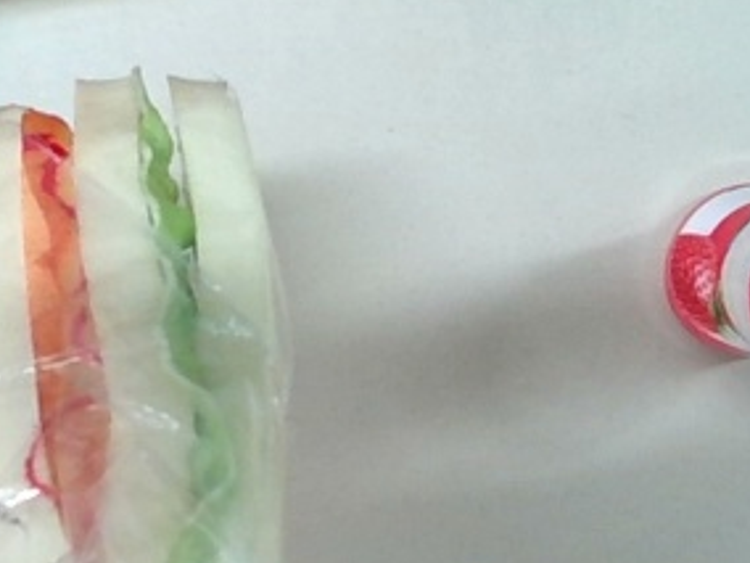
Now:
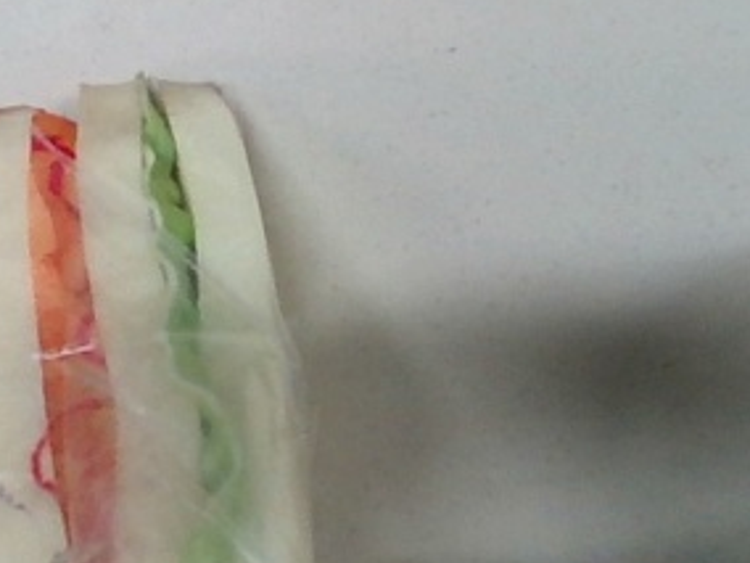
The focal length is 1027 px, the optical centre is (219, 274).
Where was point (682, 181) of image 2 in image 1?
[529, 214]
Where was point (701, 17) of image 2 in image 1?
[541, 114]
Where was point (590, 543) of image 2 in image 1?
[473, 439]
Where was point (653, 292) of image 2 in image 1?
[511, 282]
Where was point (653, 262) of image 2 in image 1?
[512, 264]
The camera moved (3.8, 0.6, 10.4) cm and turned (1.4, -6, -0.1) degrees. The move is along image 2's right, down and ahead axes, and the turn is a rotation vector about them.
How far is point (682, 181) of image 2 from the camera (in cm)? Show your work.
In image 1: (529, 214)
Lens distortion: small
With the camera's turn undone = (529, 214) rotated by (-1.4, 6, 0.1) degrees = (650, 238)
Disparity in y = 238 - 181 = 57 px
Pixels from centre = 238 - 274 = -36 px
Depth = (focal length * move down - pixels from centre * move ahead) / disparity = (1027 * 0.6 - (-36) * 10.4) / 57 = (616.2 - (-374.4)) / 57 = 990.6 / 57 = 17.4 cm
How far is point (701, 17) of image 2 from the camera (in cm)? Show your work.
In image 1: (541, 114)
Lens distortion: small
With the camera's turn undone = (541, 114) rotated by (-1.4, 6, 0.1) degrees = (662, 134)
Disparity in y = 134 - 17 = 117 px
Pixels from centre = 134 - 274 = -140 px
Depth = (focal length * move down - pixels from centre * move ahead) / disparity = (1027 * 0.6 - (-140) * 10.4) / 117 = (616.2 - (-1456)) / 117 = 2072.2 / 117 = 17.7 cm
